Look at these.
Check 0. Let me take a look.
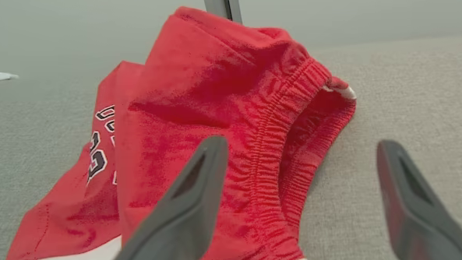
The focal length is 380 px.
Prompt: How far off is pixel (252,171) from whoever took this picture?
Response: The camera is separated from pixel (252,171) by 204 mm.

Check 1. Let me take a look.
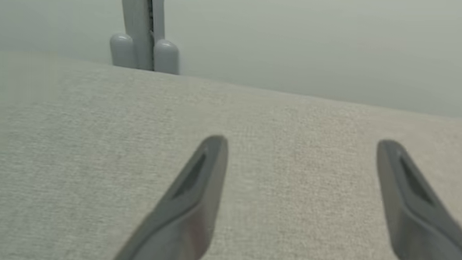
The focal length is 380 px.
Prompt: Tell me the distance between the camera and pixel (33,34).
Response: The camera is separated from pixel (33,34) by 689 mm.

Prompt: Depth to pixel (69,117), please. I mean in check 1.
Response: The picture puts pixel (69,117) at a depth of 320 mm.

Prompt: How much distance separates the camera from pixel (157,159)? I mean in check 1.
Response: The range from the camera to pixel (157,159) is 290 mm.

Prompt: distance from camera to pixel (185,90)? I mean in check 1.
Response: The picture puts pixel (185,90) at a depth of 369 mm.

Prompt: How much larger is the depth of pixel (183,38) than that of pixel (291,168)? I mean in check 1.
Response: Along the optical axis, pixel (183,38) lies beyond pixel (291,168) by 351 mm.

